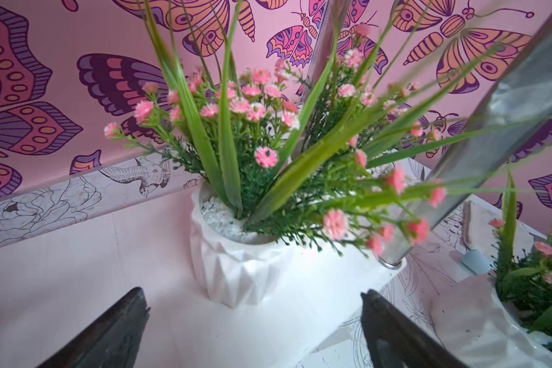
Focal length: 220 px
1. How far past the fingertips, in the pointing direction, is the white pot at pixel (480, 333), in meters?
0.060 m
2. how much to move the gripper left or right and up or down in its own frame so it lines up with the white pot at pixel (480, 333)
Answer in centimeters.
right by 21.7 cm, then down by 13.0 cm
